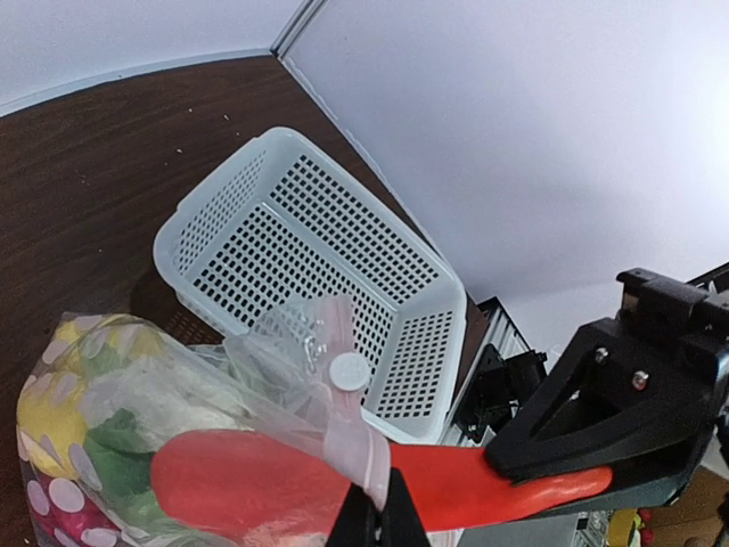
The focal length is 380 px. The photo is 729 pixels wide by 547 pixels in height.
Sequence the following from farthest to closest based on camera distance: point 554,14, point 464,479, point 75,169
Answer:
point 554,14 > point 75,169 > point 464,479

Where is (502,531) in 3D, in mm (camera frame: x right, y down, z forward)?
(216, 414, 531)

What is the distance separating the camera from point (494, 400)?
0.60 meters

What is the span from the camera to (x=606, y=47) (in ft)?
1.48

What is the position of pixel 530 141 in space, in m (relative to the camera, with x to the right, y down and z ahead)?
(0.268, -0.247, 0.593)

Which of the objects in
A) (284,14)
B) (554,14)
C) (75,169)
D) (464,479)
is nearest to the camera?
(464,479)

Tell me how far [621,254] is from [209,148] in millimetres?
709

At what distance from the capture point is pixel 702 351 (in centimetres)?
9.8

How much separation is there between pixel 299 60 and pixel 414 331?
23.59 inches

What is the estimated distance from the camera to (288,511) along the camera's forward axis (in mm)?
111

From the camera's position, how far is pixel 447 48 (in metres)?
0.57

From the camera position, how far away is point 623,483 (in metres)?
0.11

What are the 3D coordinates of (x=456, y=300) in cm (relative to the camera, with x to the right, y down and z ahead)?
(11.3, 2.1, 52.3)

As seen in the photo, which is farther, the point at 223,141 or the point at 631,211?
the point at 631,211

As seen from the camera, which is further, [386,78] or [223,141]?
[386,78]

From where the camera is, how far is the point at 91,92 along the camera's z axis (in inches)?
14.86

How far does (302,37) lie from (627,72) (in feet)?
2.02

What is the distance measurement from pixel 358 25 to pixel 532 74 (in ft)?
1.10

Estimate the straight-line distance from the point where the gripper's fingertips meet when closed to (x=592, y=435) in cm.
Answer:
6.8

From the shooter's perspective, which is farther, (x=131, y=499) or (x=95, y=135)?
(x=95, y=135)

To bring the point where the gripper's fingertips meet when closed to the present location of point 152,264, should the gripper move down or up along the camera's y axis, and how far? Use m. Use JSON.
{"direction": "up", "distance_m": 0.075}

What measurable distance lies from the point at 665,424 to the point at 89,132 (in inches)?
22.62

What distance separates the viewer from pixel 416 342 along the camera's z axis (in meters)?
0.51

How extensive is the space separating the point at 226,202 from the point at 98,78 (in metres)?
0.31

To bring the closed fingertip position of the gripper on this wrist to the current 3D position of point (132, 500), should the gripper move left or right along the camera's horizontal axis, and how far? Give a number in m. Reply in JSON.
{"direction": "left", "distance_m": 0.109}

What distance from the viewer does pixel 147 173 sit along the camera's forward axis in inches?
15.81

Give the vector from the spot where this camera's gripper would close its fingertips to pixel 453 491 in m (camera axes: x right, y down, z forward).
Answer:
(0.023, 0.010, 0.012)
